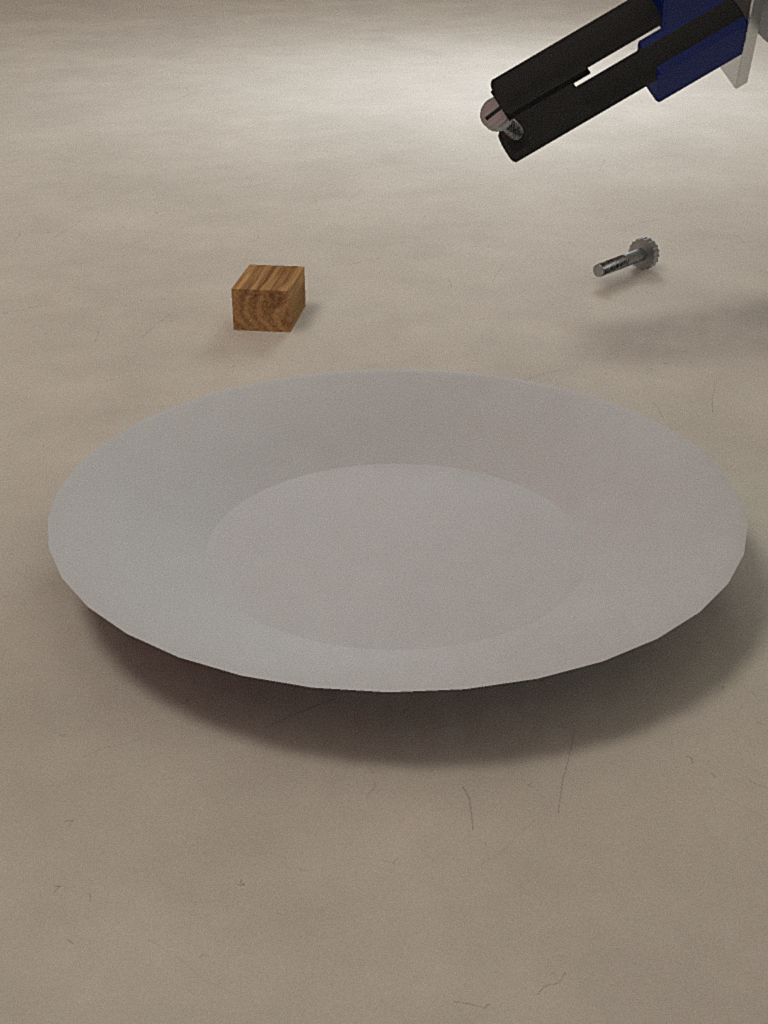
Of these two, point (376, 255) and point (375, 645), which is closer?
point (375, 645)

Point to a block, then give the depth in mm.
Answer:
[268,298], 543 mm

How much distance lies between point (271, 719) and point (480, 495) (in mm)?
121

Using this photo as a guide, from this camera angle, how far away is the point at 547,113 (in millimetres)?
492

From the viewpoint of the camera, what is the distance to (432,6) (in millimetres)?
1466

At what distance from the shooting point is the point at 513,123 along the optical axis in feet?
1.575

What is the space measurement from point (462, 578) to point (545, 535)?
0.114ft

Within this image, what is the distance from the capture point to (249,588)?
1.181 ft

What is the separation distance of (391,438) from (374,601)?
9.4 cm

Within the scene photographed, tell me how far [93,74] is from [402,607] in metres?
0.870

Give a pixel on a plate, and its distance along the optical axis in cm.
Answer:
(397, 530), 38.8 cm

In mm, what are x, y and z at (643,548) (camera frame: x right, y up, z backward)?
(70, -10, -365)

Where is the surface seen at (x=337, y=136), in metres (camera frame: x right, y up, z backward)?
(-0.030, 0.245, -0.880)

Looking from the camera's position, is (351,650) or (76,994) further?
(351,650)

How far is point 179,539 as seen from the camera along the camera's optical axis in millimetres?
378

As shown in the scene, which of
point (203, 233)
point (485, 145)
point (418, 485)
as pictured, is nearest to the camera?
point (418, 485)

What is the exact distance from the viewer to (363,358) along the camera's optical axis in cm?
52.2

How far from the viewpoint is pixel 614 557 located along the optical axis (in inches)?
14.47

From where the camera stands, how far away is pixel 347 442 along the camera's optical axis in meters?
0.433
